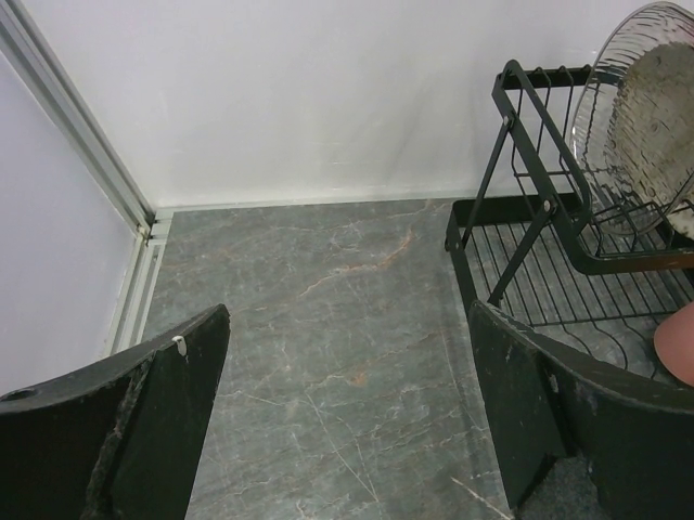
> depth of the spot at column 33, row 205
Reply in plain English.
Somewhere near 17.4 inches.
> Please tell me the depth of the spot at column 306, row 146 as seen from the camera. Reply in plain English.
The camera is 22.5 inches from the spot at column 306, row 146.
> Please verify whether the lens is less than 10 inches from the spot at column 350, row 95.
no
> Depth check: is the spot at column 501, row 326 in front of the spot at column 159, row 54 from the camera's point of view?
yes
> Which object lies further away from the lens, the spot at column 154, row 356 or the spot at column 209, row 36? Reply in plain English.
That's the spot at column 209, row 36.
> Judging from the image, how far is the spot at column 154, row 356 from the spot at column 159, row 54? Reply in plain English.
Best guess: 18.6 inches.
